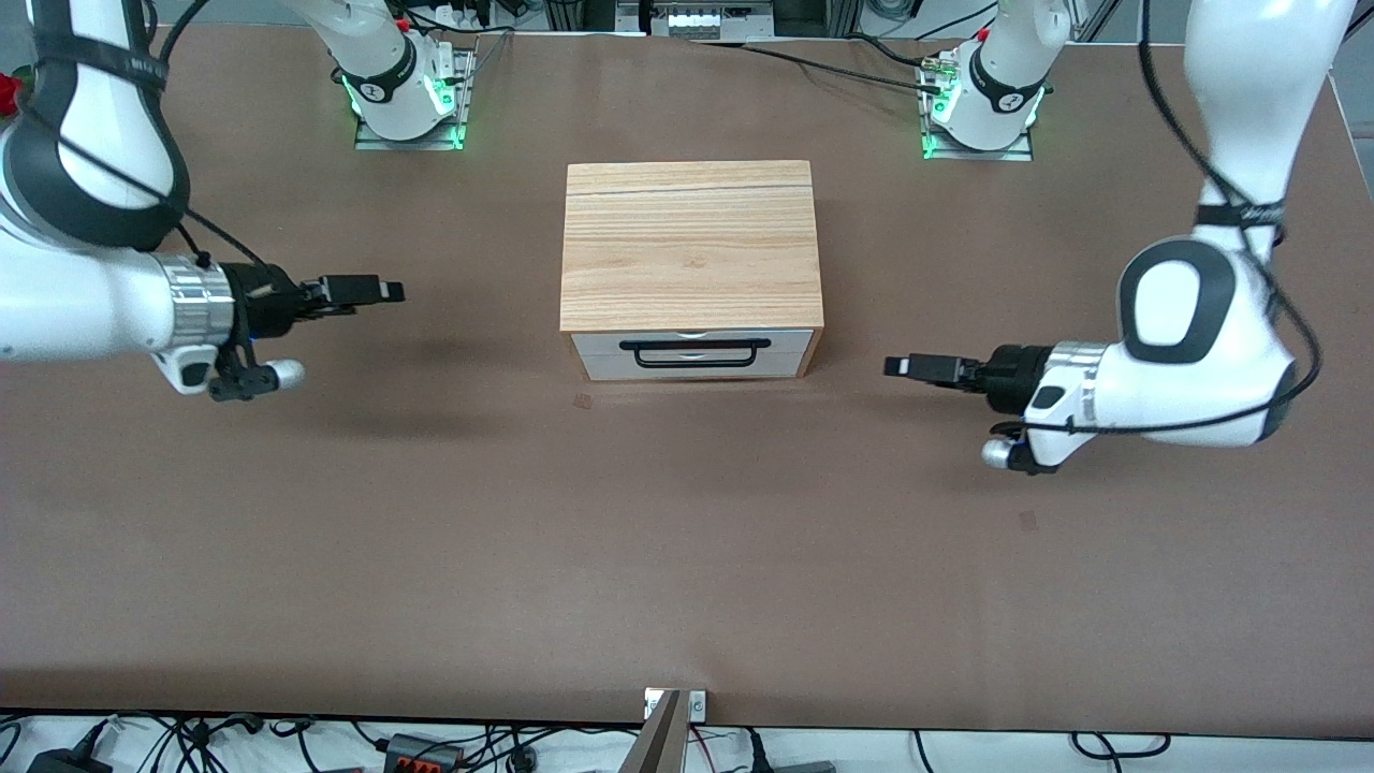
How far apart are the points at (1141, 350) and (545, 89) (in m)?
1.098
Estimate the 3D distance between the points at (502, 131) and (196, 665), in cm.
97.4
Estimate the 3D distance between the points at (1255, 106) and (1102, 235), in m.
0.650
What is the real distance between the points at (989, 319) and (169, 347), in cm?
109.6
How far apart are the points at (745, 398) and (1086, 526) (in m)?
0.543
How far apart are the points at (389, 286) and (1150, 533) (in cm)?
110.1
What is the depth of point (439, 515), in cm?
105.0
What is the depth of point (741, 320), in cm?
92.2
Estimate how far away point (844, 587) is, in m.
1.020
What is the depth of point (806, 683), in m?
0.976
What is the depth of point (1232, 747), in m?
0.953
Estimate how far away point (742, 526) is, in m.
1.048
